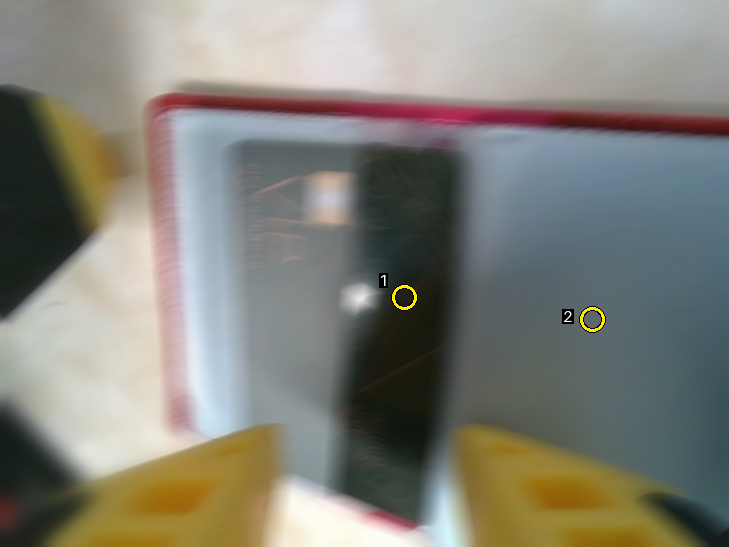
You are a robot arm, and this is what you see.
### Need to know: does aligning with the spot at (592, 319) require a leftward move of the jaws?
No

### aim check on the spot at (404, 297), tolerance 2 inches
Yes

